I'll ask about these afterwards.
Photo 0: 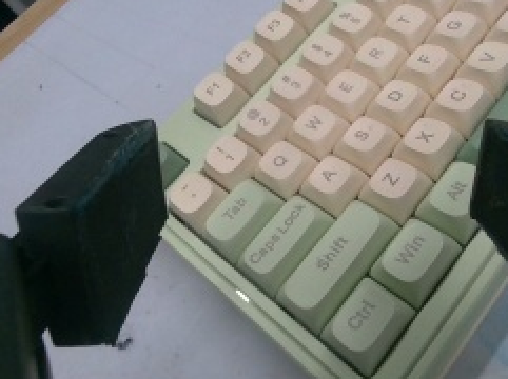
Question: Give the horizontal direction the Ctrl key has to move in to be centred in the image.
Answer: left

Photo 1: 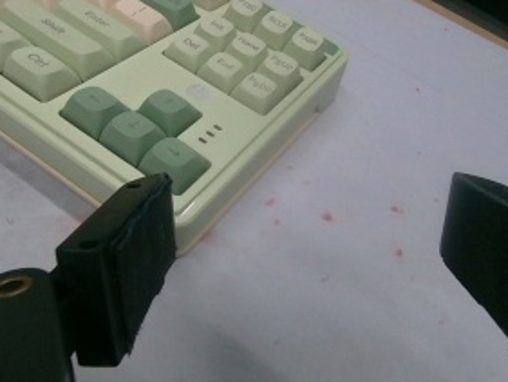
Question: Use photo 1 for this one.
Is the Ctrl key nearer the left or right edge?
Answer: left

